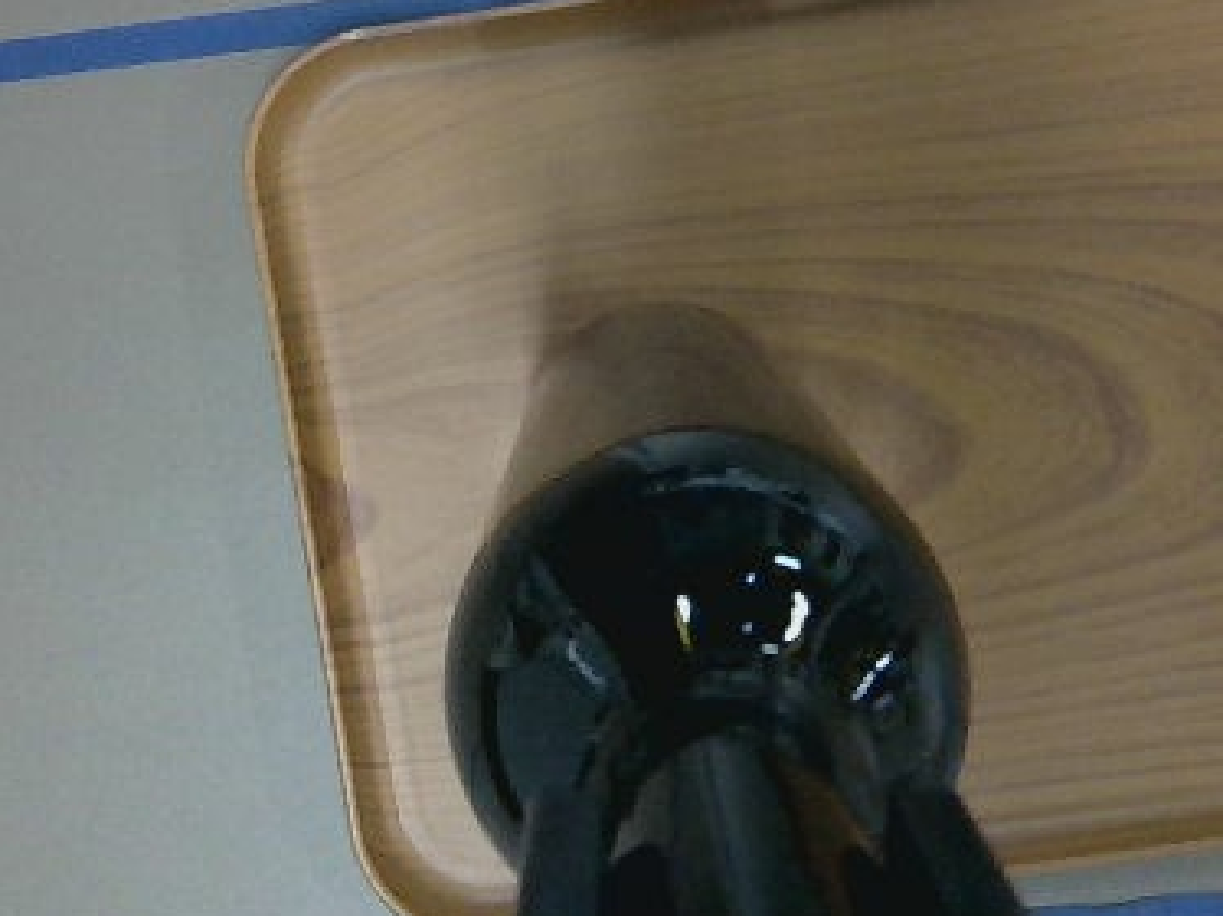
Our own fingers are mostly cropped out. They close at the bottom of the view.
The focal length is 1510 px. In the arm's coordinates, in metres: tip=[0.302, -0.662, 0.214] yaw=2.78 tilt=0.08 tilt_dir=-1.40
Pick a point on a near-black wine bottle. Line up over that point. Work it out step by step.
Near-black wine bottle: pixel (704, 610)
Spot straight below the gripper: (747, 881)
Error right in the image ~ -0.004 m
Error up in the image ~ 0.023 m
Image right, in the arm's axes = (cos(yaw), sin(yaw)) = (cos(2.78), sin(2.78)) = (-0.935, 0.354)
Image up, in the arm's axes = (-sin(yaw), cos(yaw)) = (-0.354, -0.935)
Move = error right * image right + error up * image up = -0.004 * (-0.935, 0.354) + 0.023 * (-0.354, -0.935) = (-0.004, -0.023) m
Target = tip + move = (0.302, -0.662) + (-0.004, -0.023) = (0.298, -0.685) m
Distance to move = sqrt((-0.004)**2 + (-0.023)**2) = 0.023 m
Lined up before moving (within 0.02 m)? 0.023 >= 0.02, so no
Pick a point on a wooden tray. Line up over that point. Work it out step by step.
Wooden tray: pixel (1211, 302)
Spot straight below the gripper: (747, 881)
Error right in the image ~ 0.118 m
Error up in the image ~ 0.058 m
Image right, in the arm's axes = (cos(yaw), sin(yaw)) = (cos(2.78), sin(2.78)) = (-0.935, 0.354)
Image up, in the arm's axes = (-sin(yaw), cos(yaw)) = (-0.354, -0.935)
Move = error right * image right + error up * image up = 0.118 * (-0.935, 0.354) + 0.058 * (-0.354, -0.935) = (-0.131, -0.012) m
Target = tip + move = (0.302, -0.662) + (-0.131, -0.012) = (0.171, -0.674) m
Distance to move = sqrt((-0.131)**2 + (-0.012)**2) = 0.132 m
Lined up before moving (within 0.02 m)? 0.132 >= 0.02, so no
